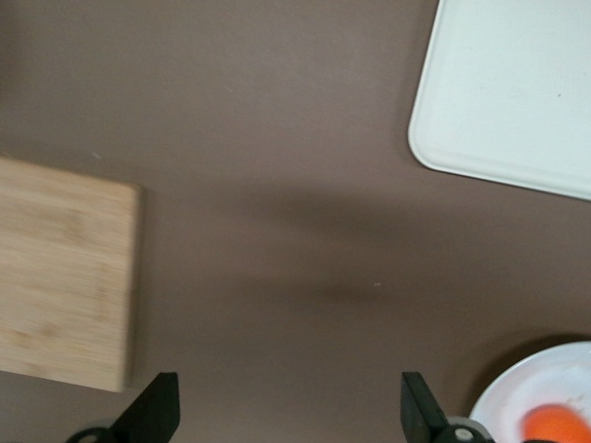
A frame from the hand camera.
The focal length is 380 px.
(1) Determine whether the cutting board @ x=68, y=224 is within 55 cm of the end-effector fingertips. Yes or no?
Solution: yes
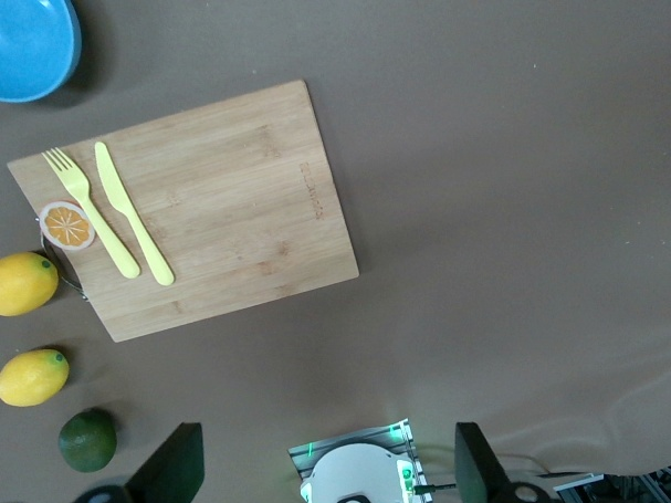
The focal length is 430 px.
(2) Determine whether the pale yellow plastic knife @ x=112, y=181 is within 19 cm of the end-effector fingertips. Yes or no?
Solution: no
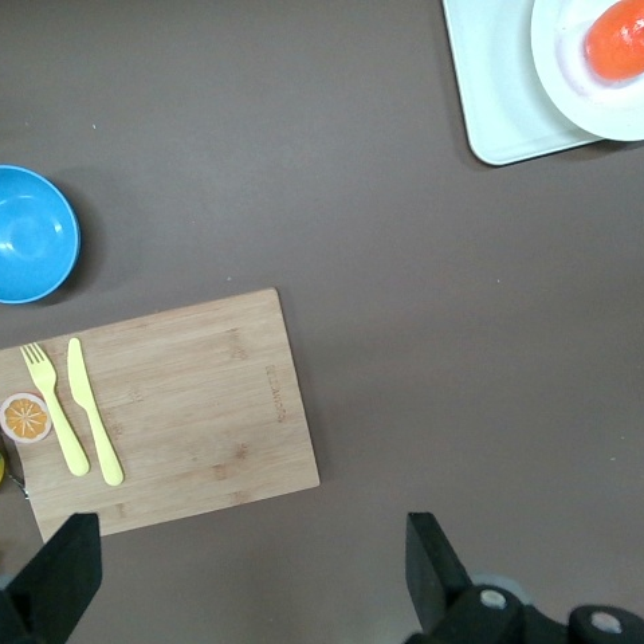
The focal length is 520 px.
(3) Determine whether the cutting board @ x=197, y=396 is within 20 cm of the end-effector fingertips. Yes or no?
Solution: no
